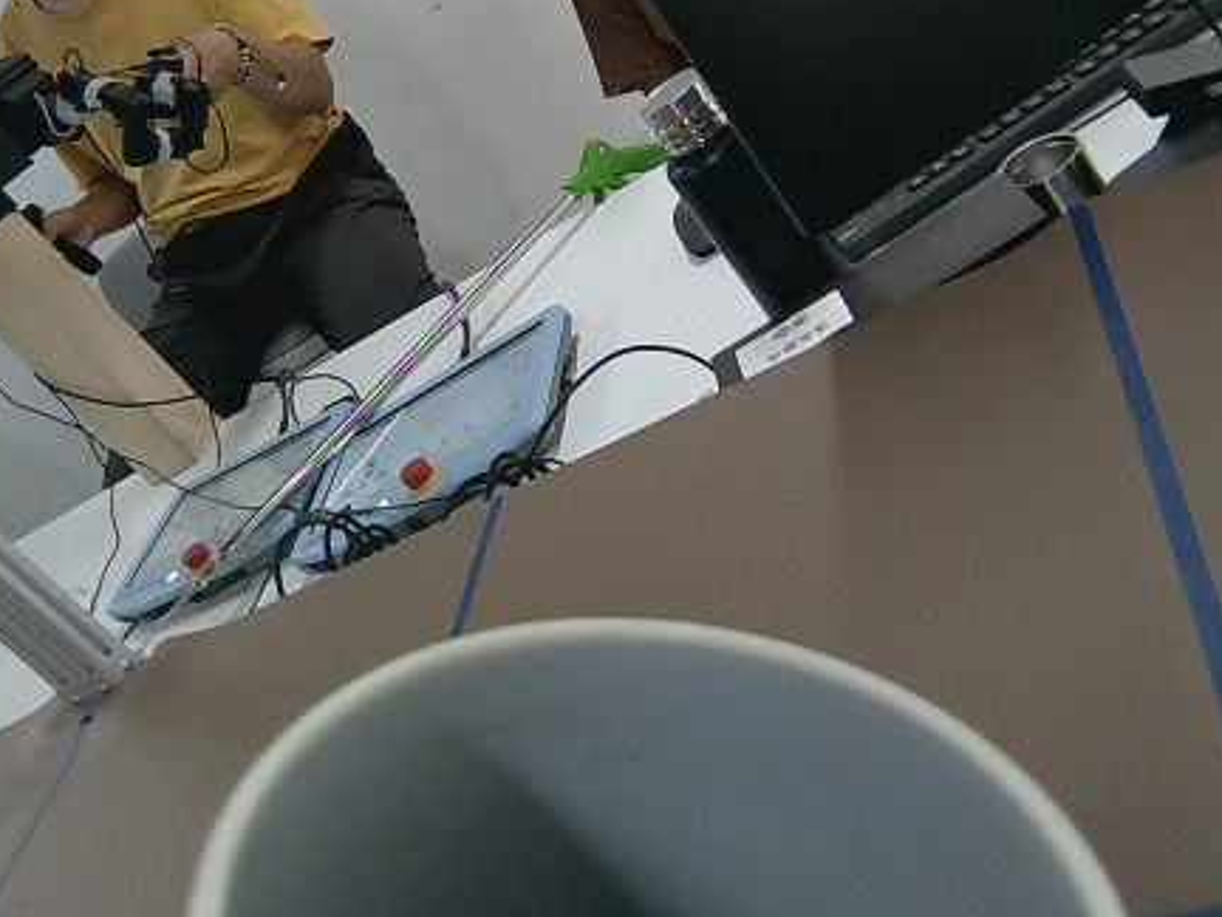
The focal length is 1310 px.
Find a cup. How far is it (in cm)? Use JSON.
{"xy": [595, 836], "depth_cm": 17.3}
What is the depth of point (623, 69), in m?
1.792
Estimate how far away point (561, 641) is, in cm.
15.9
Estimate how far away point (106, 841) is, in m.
0.865
